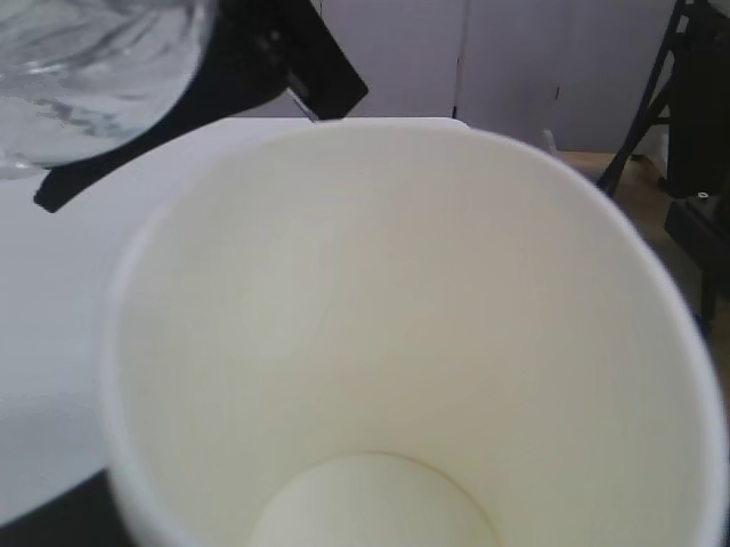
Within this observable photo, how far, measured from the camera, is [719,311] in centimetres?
135.1

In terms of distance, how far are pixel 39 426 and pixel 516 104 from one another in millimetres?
1604

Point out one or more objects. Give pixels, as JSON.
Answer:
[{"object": "black stand", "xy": [684, 124]}]

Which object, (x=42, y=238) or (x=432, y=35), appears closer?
(x=42, y=238)

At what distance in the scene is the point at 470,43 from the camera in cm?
153.2

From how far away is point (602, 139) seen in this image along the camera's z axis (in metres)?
1.784

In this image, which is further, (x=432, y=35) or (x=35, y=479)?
(x=432, y=35)

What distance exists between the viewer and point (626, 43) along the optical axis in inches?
63.17

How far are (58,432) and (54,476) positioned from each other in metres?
0.026

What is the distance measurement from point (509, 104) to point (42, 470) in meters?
1.610

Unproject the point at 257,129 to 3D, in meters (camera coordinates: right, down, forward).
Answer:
(-0.114, -0.132, 0.591)

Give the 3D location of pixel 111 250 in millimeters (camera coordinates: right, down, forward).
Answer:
(-184, -3, 410)

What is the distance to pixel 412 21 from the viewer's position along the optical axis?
4.762ft

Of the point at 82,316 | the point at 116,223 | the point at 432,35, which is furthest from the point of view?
the point at 432,35

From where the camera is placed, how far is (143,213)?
1.479 ft

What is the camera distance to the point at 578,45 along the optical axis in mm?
1590

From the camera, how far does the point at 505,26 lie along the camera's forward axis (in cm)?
152.2

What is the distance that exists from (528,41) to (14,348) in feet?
5.032
